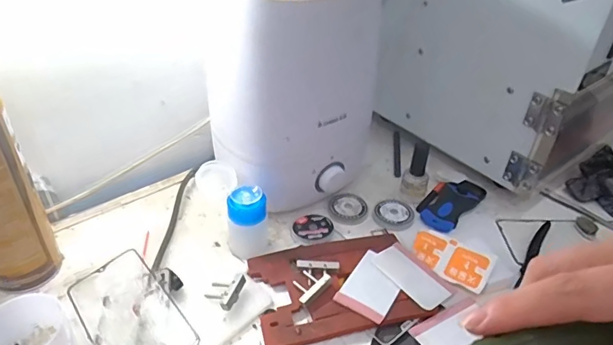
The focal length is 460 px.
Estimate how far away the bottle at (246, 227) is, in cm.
49.1
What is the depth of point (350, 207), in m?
0.569
